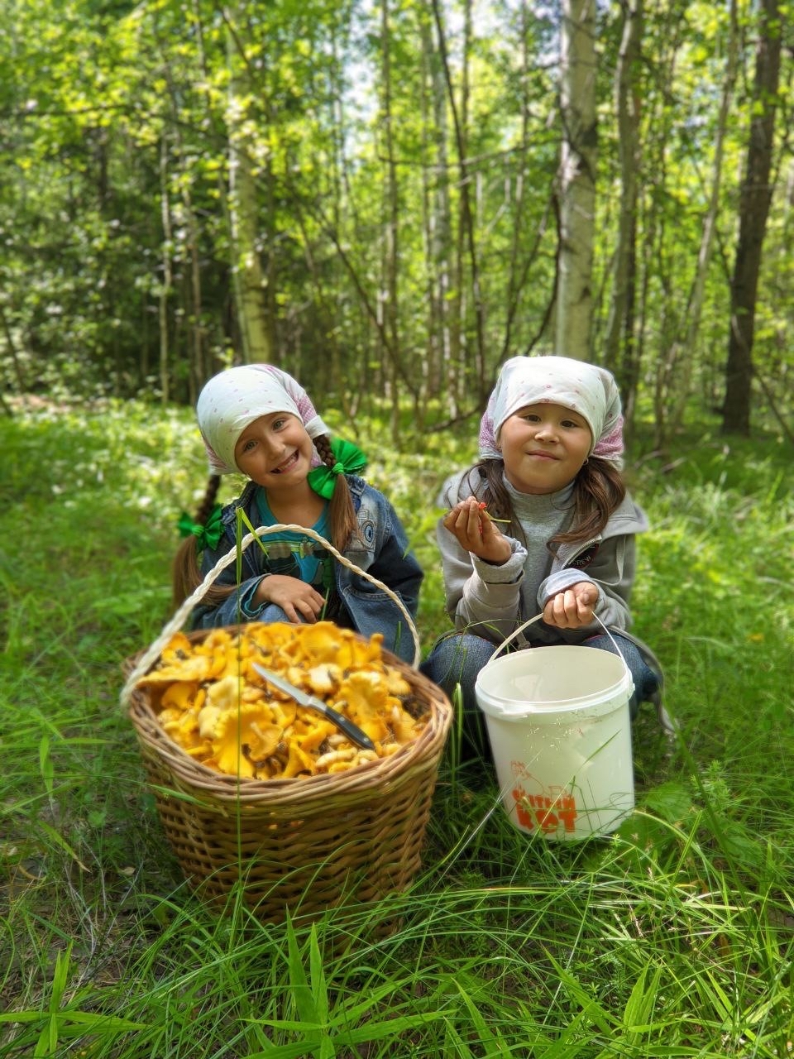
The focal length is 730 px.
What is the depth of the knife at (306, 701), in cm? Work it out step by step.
Edges: (252, 663), (374, 747)
Real size across the line of sight ≈ 30.6 cm
Size in the image = √((374 − 252)² + (747 − 663)²) = 148 px
Depth = focal length × real size / size in the image = 730 × 30.6 / 148 = 150.9 cm
